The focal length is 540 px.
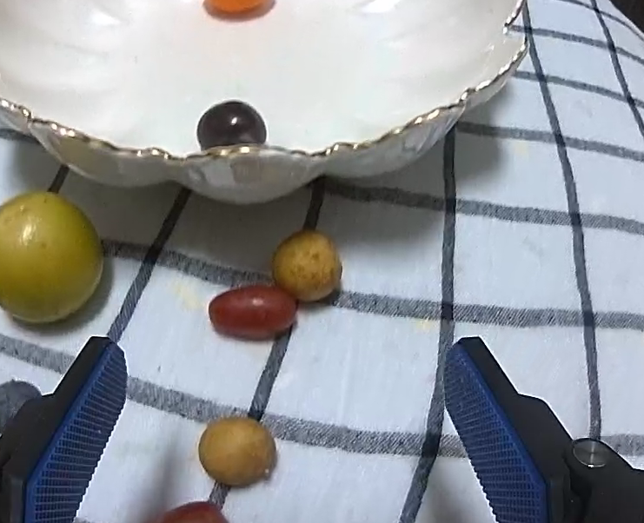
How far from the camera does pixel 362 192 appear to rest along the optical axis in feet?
0.766

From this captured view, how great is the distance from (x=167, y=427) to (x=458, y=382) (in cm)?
10.5

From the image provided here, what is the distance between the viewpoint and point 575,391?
18.3cm

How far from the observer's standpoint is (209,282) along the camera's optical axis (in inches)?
8.02

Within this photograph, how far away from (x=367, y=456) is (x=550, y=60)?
0.860 feet

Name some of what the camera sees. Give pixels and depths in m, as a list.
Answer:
- small tan fruit [237, 450]: 0.151 m
- white scalloped bowl [69, 33]: 0.262 m

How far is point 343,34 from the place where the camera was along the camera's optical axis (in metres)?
0.290

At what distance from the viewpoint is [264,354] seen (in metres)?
0.190

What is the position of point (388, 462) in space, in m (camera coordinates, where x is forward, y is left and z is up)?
(0.169, -0.023, -0.067)

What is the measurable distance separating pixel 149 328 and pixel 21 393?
0.177ft

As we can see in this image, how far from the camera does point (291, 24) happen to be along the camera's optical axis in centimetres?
29.1

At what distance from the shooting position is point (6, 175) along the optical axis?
223mm

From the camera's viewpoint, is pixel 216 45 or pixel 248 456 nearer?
pixel 248 456

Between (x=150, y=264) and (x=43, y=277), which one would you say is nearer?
(x=43, y=277)

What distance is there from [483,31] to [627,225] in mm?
117

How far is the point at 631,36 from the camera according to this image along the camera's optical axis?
0.323 metres

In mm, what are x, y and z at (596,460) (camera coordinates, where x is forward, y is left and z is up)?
(76, -45, -34)

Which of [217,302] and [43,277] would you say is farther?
[217,302]
